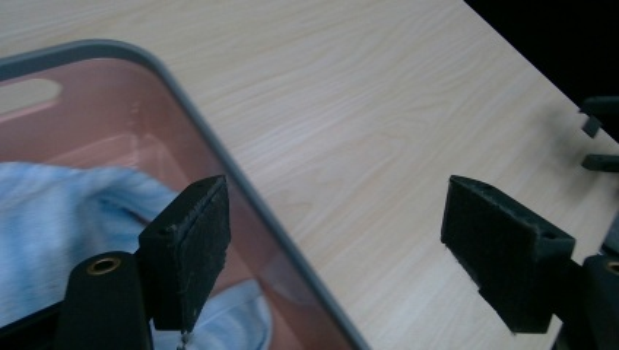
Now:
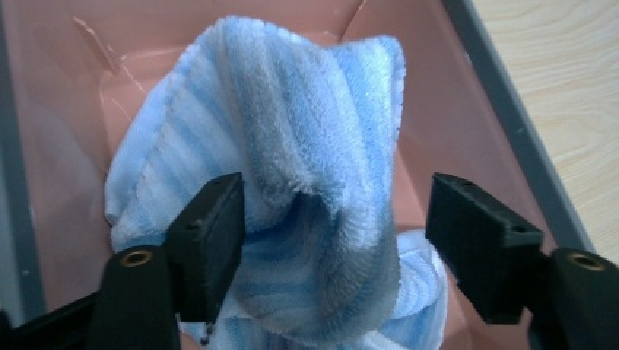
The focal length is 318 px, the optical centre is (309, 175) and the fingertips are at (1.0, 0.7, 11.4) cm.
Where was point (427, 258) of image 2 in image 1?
[247, 313]
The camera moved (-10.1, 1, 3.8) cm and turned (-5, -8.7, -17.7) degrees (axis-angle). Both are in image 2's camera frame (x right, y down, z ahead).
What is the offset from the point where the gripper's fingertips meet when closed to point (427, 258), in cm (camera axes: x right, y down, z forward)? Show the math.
Same point in image 1: (247, 313)
Lens distortion: small
With the camera's turn undone = (247, 313) rotated by (5, 8.7, 17.7) degrees = (264, 262)
Disparity in x = 264 − 427 = -163 px
Pixels from centre = 264 − 309 = -45 px
Depth = (focal length × move right − pixels from centre × move ahead) ÷ disparity = (318 × (-10.1) − (-45) × 3.8) ÷ (-163) = (-3211.8 − (-171)) ÷ (-163) = -3040.8 ÷ (-163) = 18.7 cm
Right of the camera = (x − centre x) × depth ÷ focal length = (427 − 309) × 18.7 ÷ 318 = 6.9 cm
Down from the camera = (y − centre y) × depth ÷ focal length = (258 − 175) × 18.7 ÷ 318 = 4.9 cm
Offset = (right, down, depth) − fingertips = (6.9, 4.9, 18.7) − (1.0, 0.7, 11.4) = (5.9, 4.2, 7.3) cm
Between the fingers? no
